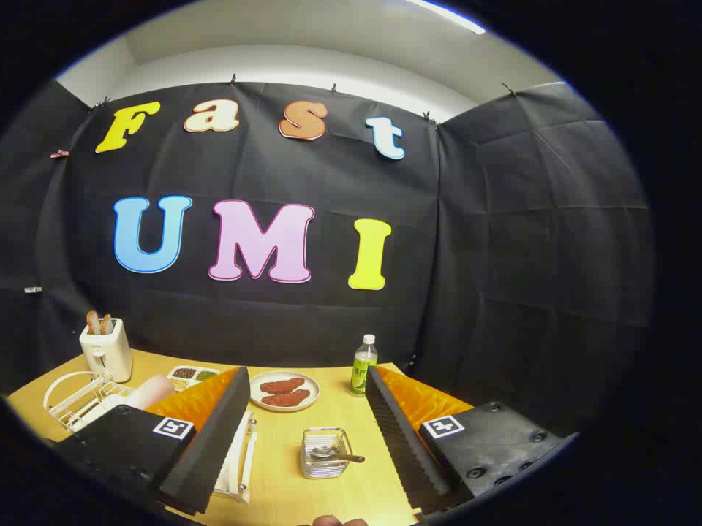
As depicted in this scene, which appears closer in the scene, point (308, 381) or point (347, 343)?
point (308, 381)

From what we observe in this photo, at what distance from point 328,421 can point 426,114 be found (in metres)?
1.58

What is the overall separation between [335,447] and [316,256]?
66.1 cm

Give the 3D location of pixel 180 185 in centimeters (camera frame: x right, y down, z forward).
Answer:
(-56.0, -31.4, 61.8)

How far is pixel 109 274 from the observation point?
509 millimetres

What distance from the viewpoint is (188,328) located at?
636mm

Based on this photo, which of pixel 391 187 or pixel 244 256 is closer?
pixel 244 256

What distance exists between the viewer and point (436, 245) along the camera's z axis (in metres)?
1.05

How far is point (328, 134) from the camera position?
82.9 centimetres

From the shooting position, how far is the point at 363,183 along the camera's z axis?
891mm

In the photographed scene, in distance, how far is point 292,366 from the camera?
2.564 ft

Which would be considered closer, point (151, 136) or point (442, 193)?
point (151, 136)

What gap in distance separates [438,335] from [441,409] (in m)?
1.02

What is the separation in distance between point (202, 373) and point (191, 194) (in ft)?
2.17

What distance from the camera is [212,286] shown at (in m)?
0.67

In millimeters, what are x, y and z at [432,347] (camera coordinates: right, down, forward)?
(392, 437, 1003)

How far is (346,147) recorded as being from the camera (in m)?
0.86

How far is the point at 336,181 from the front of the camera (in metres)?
0.85

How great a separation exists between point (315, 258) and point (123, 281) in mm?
703

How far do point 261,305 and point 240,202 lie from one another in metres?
0.40

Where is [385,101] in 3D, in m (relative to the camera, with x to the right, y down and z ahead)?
(0.220, -0.949, 0.948)
